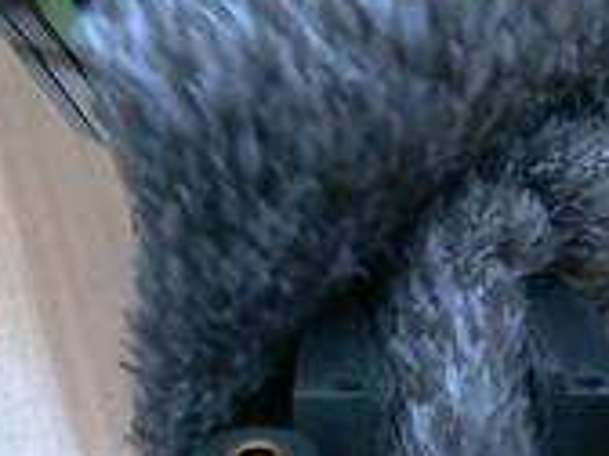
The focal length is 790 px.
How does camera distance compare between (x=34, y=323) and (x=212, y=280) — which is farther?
(x=34, y=323)

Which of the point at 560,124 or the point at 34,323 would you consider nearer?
the point at 560,124

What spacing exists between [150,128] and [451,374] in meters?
0.04

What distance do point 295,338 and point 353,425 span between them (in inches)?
0.59

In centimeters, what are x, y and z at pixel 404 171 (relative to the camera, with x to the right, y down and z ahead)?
(1.1, -0.6, 8.2)

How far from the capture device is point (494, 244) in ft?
0.28

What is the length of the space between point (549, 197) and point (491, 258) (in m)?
0.01

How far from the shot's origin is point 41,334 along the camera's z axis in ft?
0.63

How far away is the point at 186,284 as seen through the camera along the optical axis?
82 millimetres

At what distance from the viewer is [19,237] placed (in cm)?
21.2

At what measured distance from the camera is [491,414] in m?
0.08

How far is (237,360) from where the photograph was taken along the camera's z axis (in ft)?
0.28

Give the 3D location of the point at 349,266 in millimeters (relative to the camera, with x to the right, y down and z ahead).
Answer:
(5, 4, 87)

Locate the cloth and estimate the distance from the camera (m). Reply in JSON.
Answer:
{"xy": [451, 218], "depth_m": 0.087}

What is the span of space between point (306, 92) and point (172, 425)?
0.132 ft

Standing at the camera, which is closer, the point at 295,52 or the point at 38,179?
the point at 295,52

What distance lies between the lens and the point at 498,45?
8.1 centimetres

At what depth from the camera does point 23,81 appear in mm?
251
